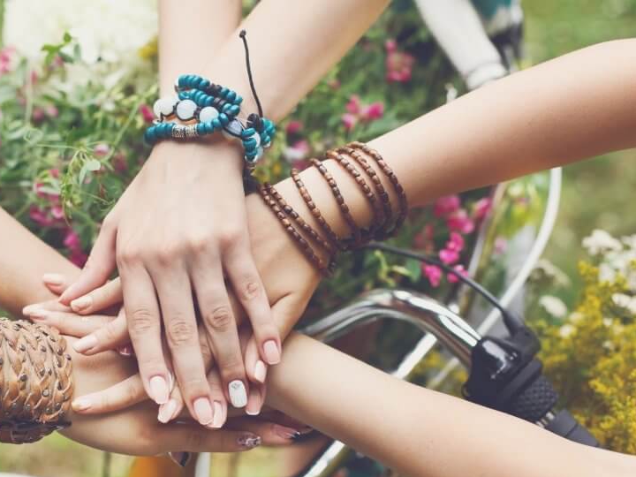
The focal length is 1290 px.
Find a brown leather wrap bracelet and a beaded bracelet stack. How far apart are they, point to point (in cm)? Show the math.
Brown leather wrap bracelet: pixel (4, 374), depth ≈ 74.1 cm
Beaded bracelet stack: pixel (373, 198), depth ≈ 79.4 cm
Gap in the image plane ≈ 24.3 cm
Depth gap = 79.4 − 74.1 = 5.3 cm
Straight-line distance = √(gap in the image plane² + depth gap²) = √(24.3² + 5.3²) = 24.9 cm
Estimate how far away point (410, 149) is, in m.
0.792
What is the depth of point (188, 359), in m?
0.773
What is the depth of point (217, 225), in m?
0.778
